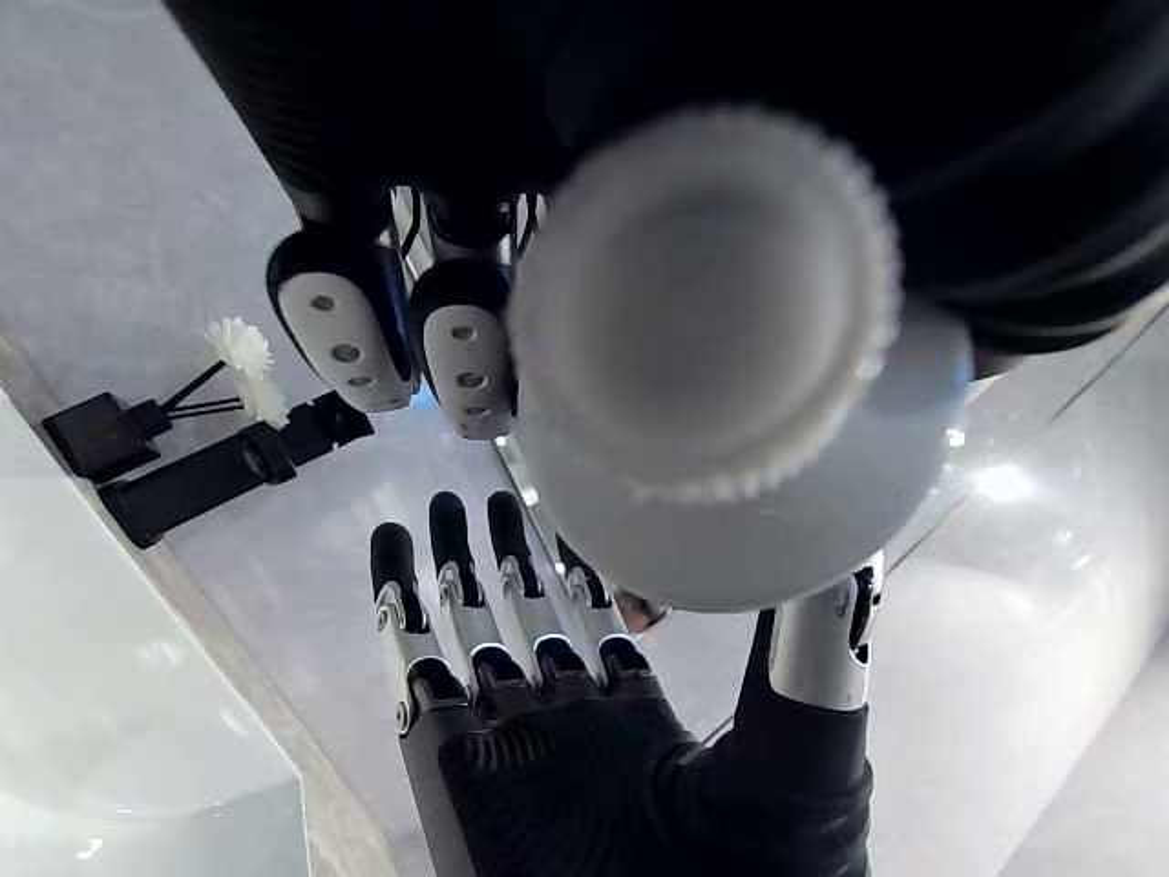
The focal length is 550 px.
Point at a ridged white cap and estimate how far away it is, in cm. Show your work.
Position in the image: (707, 296)
Edges: (595, 465), (817, 132)
Span in pixels = √((817 - 595)² + (465 - 132)²) = 400 px
Physical span ≈ 4.1 cm
Distance = focal length × physical span / span in pixels = 550 × 4.1 / 400 = 5.6 cm
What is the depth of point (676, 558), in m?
0.079
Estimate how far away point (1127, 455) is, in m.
0.972
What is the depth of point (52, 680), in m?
0.301
